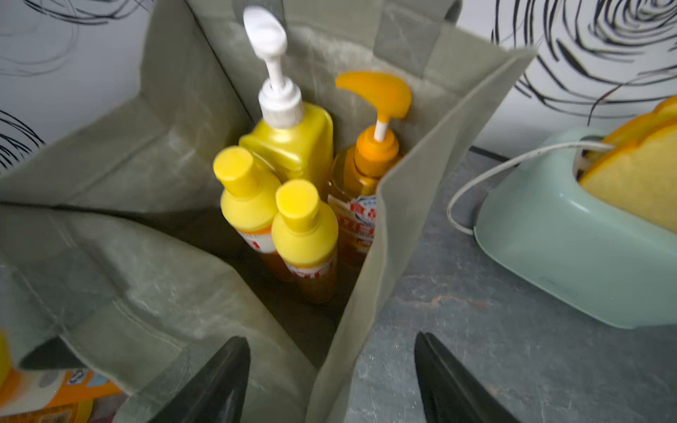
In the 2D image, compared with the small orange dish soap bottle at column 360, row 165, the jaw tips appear lower.
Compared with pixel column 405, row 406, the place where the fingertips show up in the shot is higher.
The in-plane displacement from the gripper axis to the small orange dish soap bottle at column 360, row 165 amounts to 23 mm to the right and 31 mm up.
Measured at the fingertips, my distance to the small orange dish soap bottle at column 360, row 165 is 136 mm.
